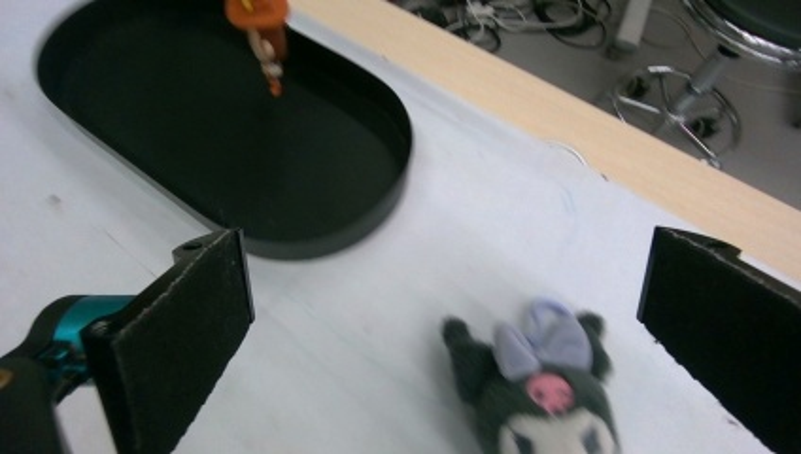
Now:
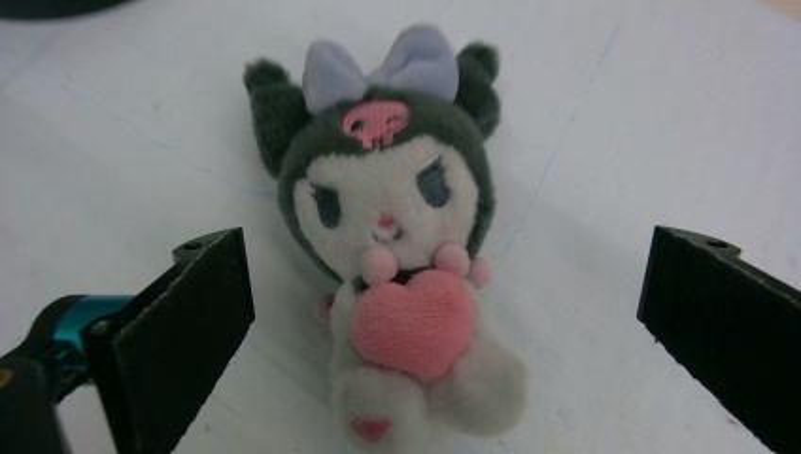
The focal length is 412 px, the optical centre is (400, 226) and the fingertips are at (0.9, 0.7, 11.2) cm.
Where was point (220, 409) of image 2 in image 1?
out of view
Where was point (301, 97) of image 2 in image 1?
[491, 358]
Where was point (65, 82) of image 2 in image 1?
[307, 308]
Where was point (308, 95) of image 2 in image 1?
[503, 365]
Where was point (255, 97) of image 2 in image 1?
[454, 348]
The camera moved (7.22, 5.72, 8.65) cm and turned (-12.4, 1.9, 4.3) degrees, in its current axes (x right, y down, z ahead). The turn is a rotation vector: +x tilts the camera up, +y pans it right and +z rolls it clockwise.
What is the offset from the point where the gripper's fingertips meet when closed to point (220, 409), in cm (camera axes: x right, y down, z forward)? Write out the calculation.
Match in image 1: out of view, so can't triangulate
Depth ≈ 13.4 cm
Right of the camera = (x - centre x) × depth / focal length = (220 - 400) × 13.4 / 412 = -5.9 cm
Down from the camera = (y - centre y) × depth / focal length = (409 - 226) × 13.4 / 412 = 6.0 cm
From the fingertips = (right, down, depth) - fingertips = (-5.9, 6.0, 13.4) - (0.9, 0.7, 11.2) = (-6.8, 5.3, 2.2) cm
Would the fingertips close on that exact spot? no
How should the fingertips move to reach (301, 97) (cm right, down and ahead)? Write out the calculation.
Match in image 1: (491, 358)
Lens distortion: small
With the camera's turn undone = (491, 358) rotated by (12.4, -1.9, -4.3) degrees = (479, 258)
Disparity in x = 479 - 301 = 178 px
Pixels from centre = 479 - 400 = 79 px
Depth = (focal length × move right - pixels from centre × move ahead) / disparity = (412 × 7.22 - 79 × 8.65) / 178 = (2974.64 - 683.35) / 178 = 2291.29 / 178 = 12.9 cm
Right of the camera = (x - centre x) × depth / focal length = (301 - 400) × 12.9 / 412 = -3.1 cm
Down from the camera = (y - centre y) × depth / focal length = (97 - 226) × 12.9 / 412 = -4.0 cm
From the fingertips = (right, down, depth) - fingertips = (-3.1, -4.0, 12.9) - (0.9, 0.7, 11.2) = (-4.0, -4.7, 1.7) cm
Would the fingertips close on that exact spot? no
